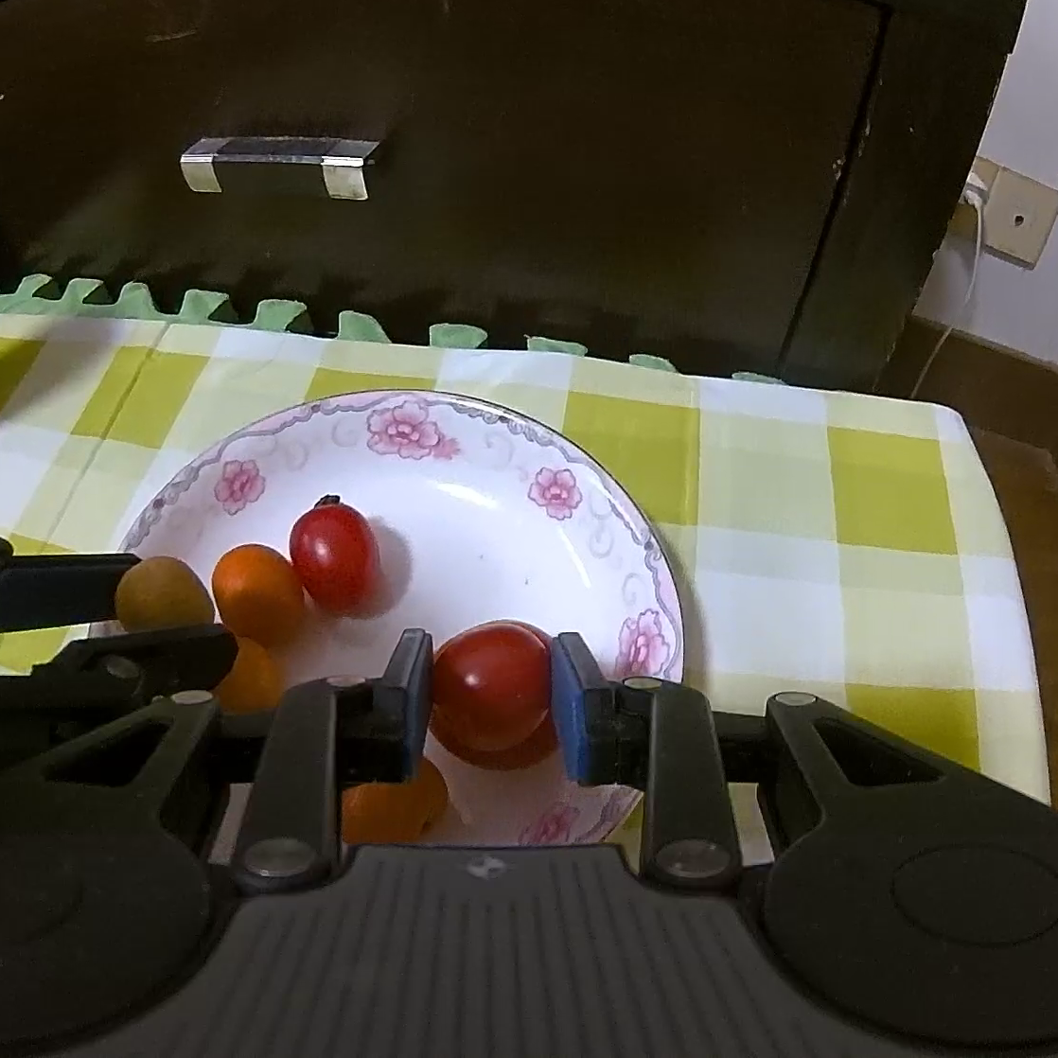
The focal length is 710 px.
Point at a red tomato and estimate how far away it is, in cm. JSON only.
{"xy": [334, 552], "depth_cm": 22.0}
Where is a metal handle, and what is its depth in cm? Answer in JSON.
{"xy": [255, 163], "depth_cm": 26.4}
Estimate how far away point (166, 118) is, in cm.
27.2
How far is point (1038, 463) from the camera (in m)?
0.676
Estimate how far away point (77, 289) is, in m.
0.357
